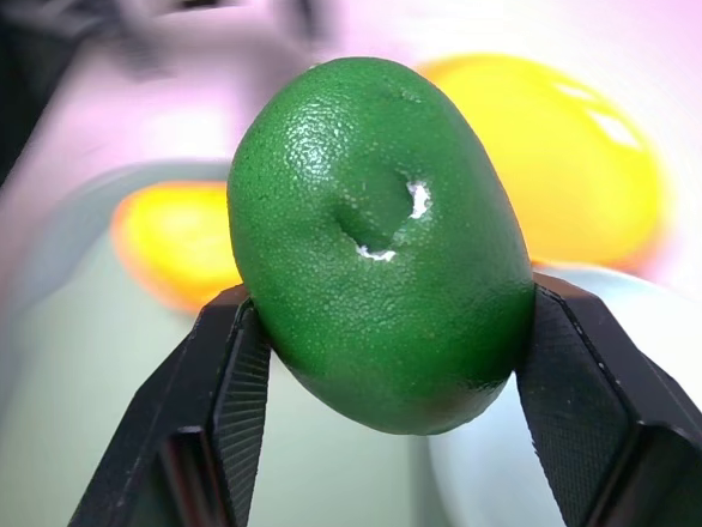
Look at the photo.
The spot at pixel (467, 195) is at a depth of 7.7cm.
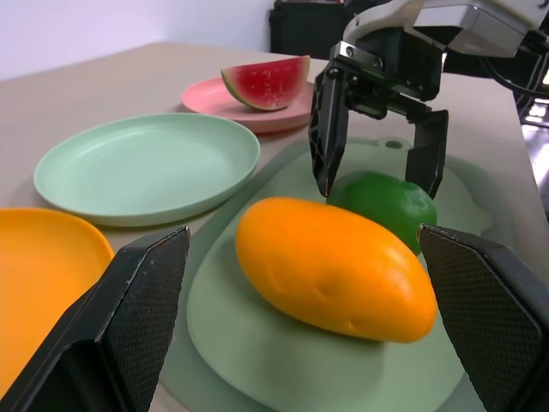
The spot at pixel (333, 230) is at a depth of 16.0cm.
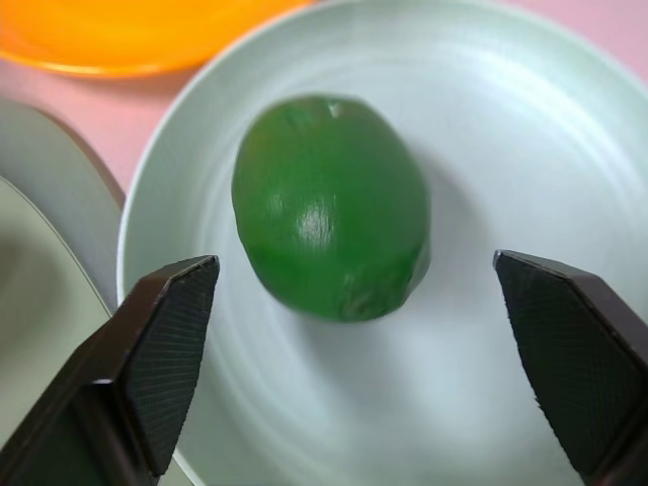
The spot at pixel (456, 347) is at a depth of 13.1cm.
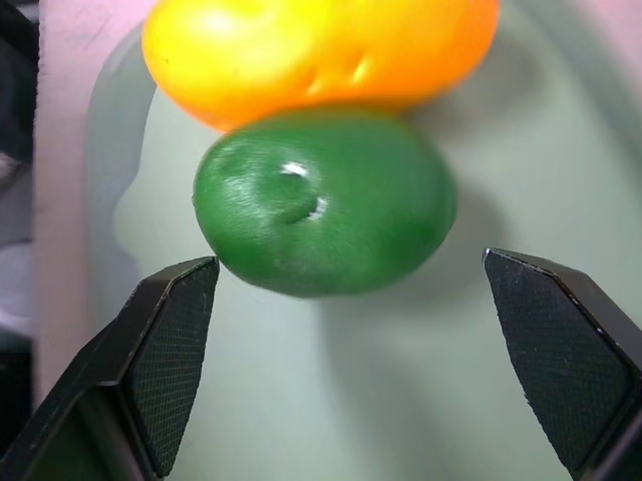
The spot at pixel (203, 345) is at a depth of 8.7cm.
